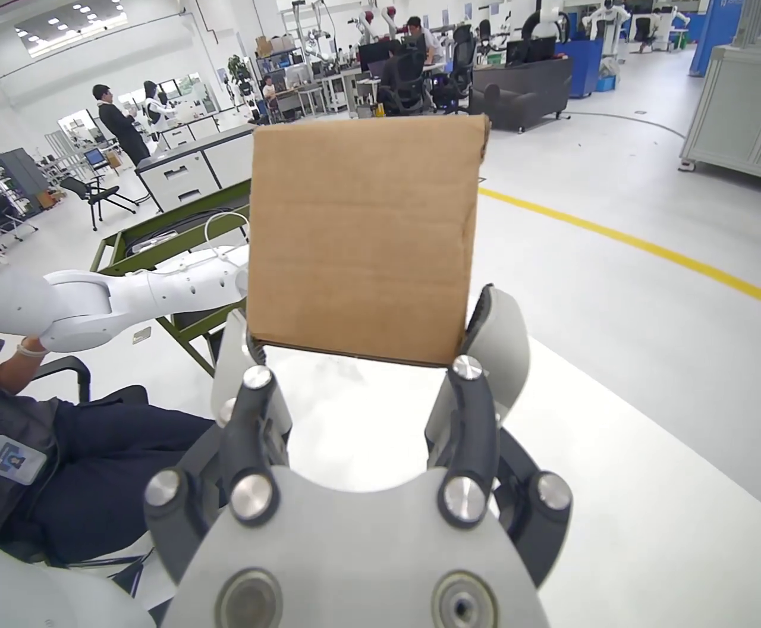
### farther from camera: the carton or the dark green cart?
The dark green cart.

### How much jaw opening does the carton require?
Approximately 3.0 inches.

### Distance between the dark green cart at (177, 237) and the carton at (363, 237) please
Approximately 41.0 inches.

